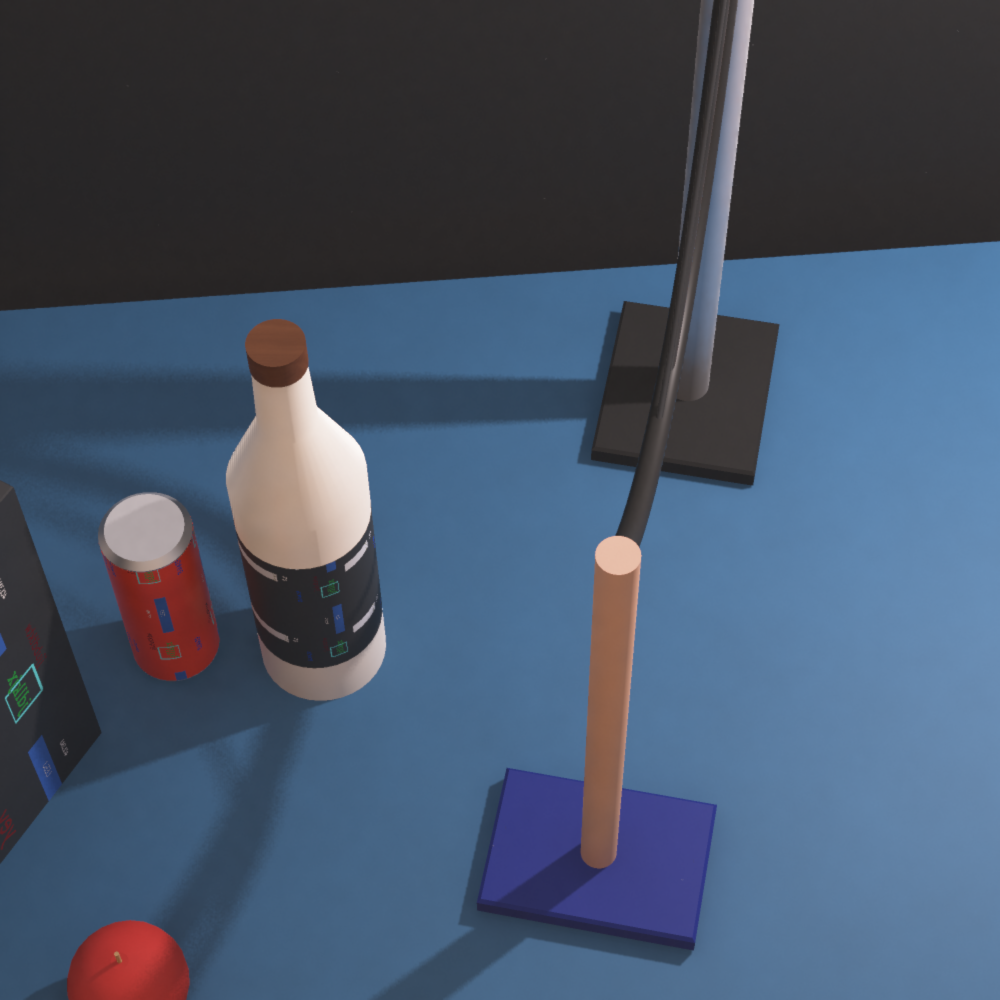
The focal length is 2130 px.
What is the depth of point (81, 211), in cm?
145.6
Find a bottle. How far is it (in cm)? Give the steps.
Pixel: (305, 528)
Endpoints: (234, 523), (369, 495)
Size in the image = sqrt((369 - 234)^2 + (523 - 495)^2) = 138 px
Real size: about 7.4 cm
Distance = focal length * real size / size in the image = 2130 * 7.4 / 138 = 114.2 cm
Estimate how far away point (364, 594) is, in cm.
121.3
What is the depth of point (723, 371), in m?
1.399
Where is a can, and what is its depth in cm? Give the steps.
Pixel: (160, 585)
Endpoints: (116, 599), (204, 573)
Size in the image = sqrt((204 - 116)^2 + (599 - 573)^2) = 92 px
Real size: about 5.2 cm
Distance = focal length * real size / size in the image = 2130 * 5.2 / 92 = 120.4 cm
